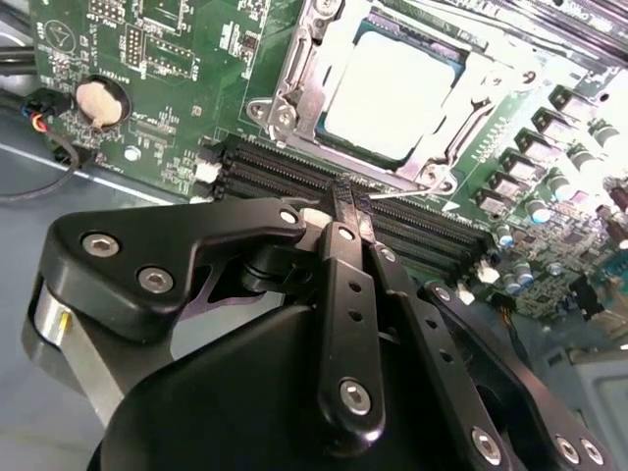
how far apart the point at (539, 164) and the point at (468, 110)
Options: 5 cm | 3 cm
5 cm
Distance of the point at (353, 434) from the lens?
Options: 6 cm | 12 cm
6 cm
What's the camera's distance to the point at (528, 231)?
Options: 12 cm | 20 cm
20 cm
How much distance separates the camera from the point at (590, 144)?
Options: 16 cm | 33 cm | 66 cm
16 cm
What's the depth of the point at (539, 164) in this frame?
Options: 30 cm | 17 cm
17 cm
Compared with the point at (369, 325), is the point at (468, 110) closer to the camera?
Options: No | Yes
No
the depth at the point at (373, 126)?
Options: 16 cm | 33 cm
16 cm
